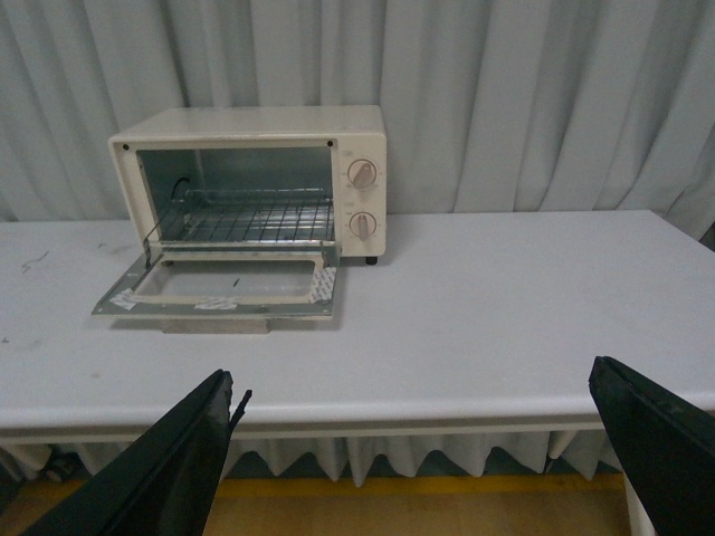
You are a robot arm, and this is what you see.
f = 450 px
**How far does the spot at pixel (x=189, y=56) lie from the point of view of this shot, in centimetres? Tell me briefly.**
66.9 cm.

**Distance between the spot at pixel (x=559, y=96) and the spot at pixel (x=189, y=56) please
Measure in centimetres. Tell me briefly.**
Best guess: 58.1 cm.

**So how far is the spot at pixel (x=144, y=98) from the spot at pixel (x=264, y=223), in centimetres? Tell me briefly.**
They're about 25.5 cm apart.

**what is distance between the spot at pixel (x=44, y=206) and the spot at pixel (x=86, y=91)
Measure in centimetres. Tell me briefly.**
Around 25.5 cm.

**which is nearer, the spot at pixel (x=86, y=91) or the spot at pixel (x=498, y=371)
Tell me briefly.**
The spot at pixel (x=498, y=371) is closer to the camera.

